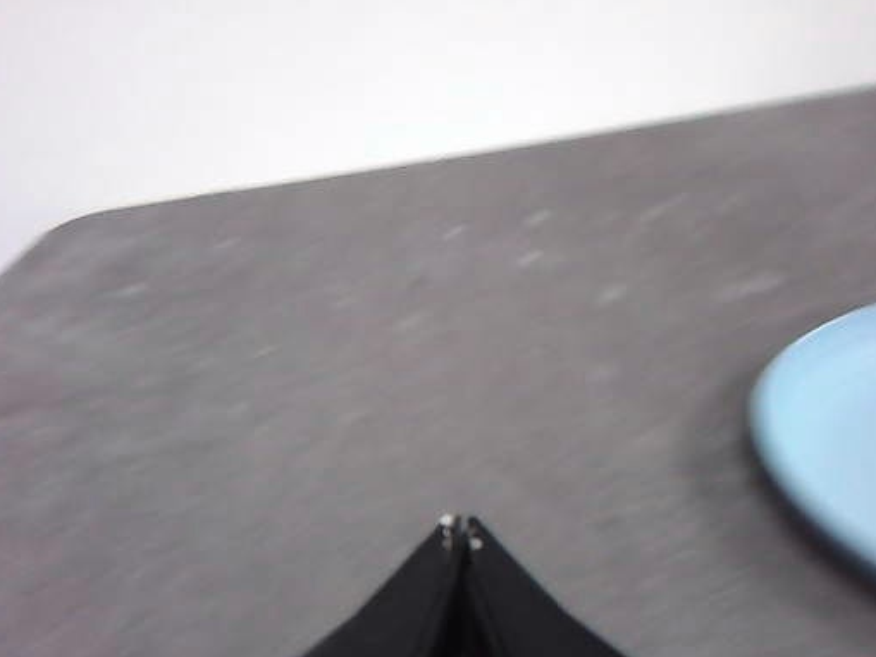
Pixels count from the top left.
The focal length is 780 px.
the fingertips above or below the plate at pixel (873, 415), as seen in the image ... Below
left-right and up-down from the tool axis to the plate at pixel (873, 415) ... Right by 17.5 centimetres, then down by 5.8 centimetres
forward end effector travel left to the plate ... 20.5 centimetres
